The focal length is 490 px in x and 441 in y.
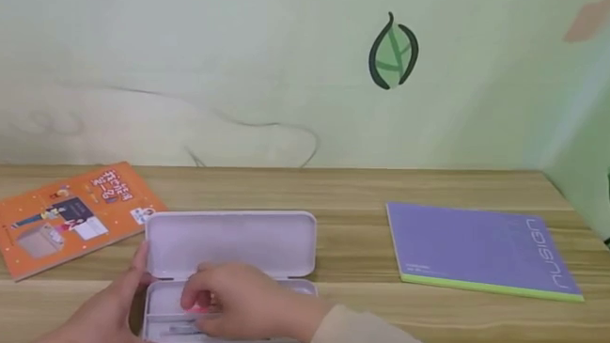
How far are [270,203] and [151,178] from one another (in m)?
0.198

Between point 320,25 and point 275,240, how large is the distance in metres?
0.300

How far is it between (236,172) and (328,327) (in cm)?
41.4

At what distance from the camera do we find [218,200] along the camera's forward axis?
0.726m

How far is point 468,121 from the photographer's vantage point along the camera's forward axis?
0.787 meters

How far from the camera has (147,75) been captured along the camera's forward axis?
629mm

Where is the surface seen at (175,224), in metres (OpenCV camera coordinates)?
(-0.154, 0.071, 0.569)

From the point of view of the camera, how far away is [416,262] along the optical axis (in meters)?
0.678

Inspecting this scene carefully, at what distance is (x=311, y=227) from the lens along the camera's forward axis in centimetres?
59.9

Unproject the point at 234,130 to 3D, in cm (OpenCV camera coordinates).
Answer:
(-10.7, -6.9, 73.7)

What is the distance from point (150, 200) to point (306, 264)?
0.244m

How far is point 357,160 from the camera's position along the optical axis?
819mm

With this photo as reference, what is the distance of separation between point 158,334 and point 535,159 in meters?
0.664

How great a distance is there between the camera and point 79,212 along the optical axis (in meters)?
0.635

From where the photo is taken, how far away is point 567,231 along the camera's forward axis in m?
0.776

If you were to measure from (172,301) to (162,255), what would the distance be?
0.061 m

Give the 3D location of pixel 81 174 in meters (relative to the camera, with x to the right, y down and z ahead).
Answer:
(-0.343, 0.007, 0.703)

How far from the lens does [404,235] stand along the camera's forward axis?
0.715 m
